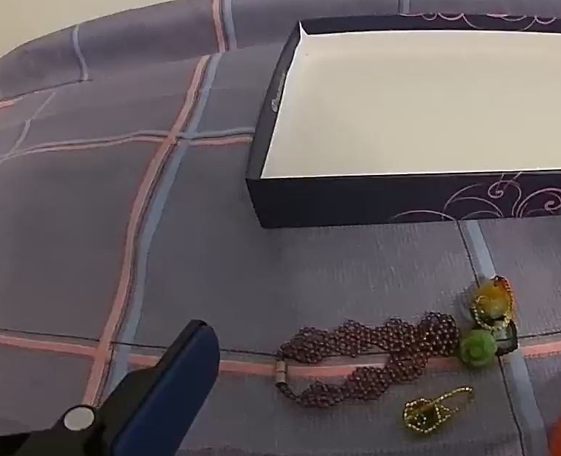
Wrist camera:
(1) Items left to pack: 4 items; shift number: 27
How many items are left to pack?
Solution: 4 items
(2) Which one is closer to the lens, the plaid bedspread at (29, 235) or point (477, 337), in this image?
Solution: Point (477, 337).
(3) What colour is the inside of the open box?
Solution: Cream or off-white
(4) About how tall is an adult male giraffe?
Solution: An adult male giraffe is about 5 to 5.5 metres tall.
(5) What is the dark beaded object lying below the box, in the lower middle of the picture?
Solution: A beaded bracelet
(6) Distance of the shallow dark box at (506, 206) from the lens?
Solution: 19.0 cm.
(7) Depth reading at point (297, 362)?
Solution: 17.1 cm.
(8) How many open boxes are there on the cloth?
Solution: There is one open box.
